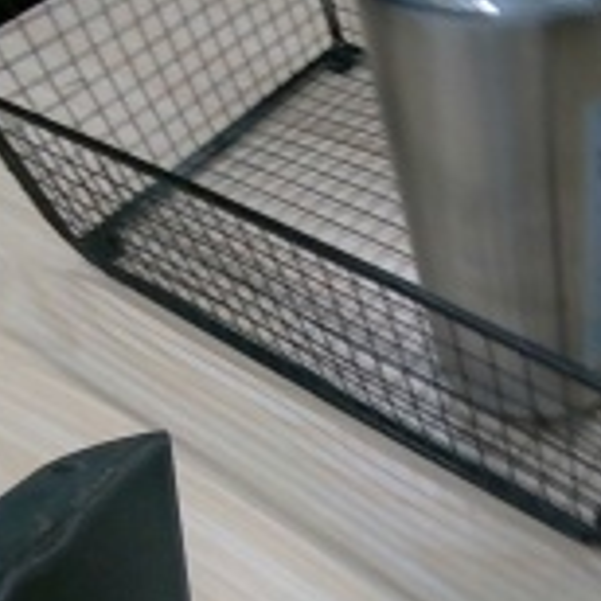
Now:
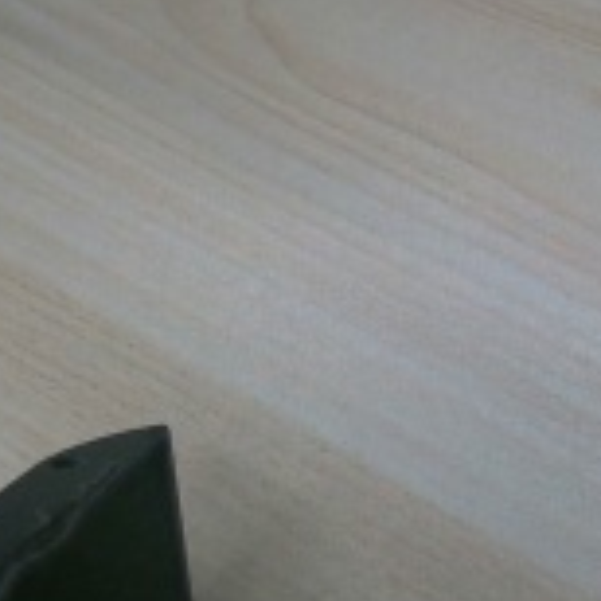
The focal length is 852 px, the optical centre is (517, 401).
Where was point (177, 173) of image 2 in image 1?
out of view
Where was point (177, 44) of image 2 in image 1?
out of view
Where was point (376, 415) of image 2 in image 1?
out of view
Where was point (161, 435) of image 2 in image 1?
on the gripper
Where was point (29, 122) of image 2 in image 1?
out of view
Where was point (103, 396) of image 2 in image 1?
out of view
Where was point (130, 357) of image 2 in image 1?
out of view
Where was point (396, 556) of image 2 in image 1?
out of view
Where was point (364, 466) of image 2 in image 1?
out of view
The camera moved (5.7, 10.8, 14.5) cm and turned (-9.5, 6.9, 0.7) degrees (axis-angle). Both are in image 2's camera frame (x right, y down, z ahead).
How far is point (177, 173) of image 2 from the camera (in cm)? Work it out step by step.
Match in image 1: out of view, so can't triangulate
Depth by eye ≈ 12.7 cm
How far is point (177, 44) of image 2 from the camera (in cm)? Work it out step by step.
Match in image 1: out of view, so can't triangulate
Depth by eye ≈ 13.9 cm
